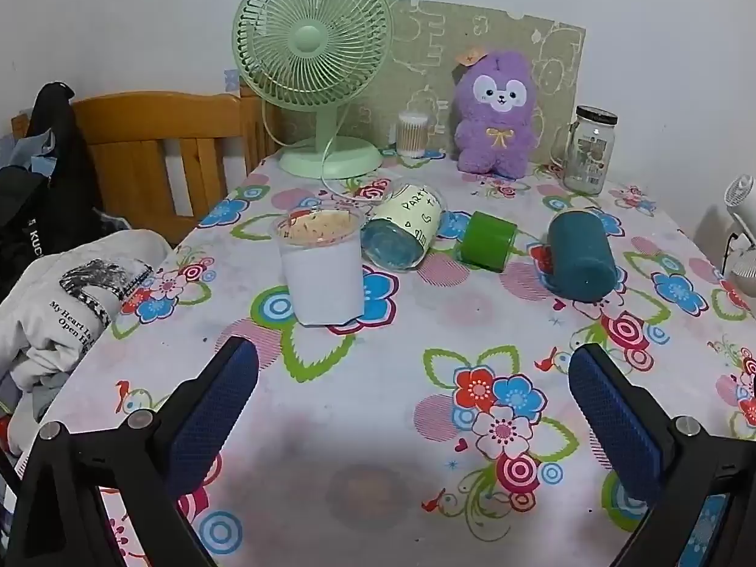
Question: Sliding the green fan located at (315, 64) away from the dark teal cup located at (581, 256)? Push it right or left, as the camera sees it?
Answer: left

Question: Camera's view: is rightward or leftward the way to push the dark teal cup located at (581, 256) so it ends up touching the green fan located at (315, 64)?
Answer: leftward

Question: In pixel coordinates where y counts downward from the top row, which of the dark teal cup located at (581, 256) or the green fan located at (315, 64) has the smaller y value?
Answer: the green fan

Question: A horizontal line sweeps up the photo from the bottom edge. Which of the wooden chair located at (163, 154) or the green fan located at (315, 64) does it touch first?
Answer: the wooden chair

Question: Which direction, right or left in the image, do you nudge the purple plush toy located at (496, 111) to move it nearer the wooden chair located at (163, 154)?
Answer: left

Question: To drag a selection box from the center of the small green cup located at (488, 241) to the center of the purple plush toy located at (496, 111) in top-origin pixel coordinates, would the y displacement be positive or negative?
Answer: negative

